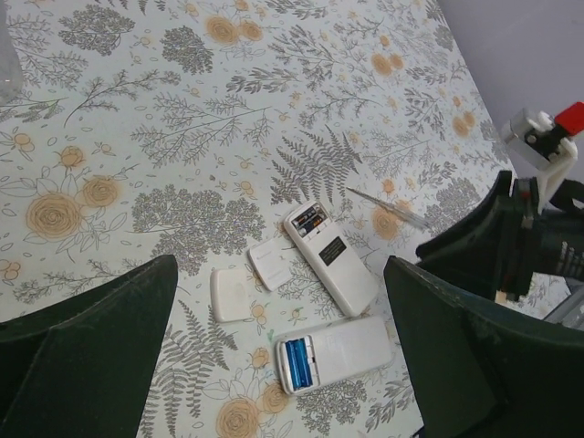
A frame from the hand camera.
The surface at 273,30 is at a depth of 471 mm.
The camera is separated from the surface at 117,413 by 98 mm.
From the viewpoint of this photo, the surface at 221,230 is 359 mm away.
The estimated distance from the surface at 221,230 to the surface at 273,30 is 289 mm.
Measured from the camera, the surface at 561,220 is 285 mm away.
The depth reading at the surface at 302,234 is 386 mm.
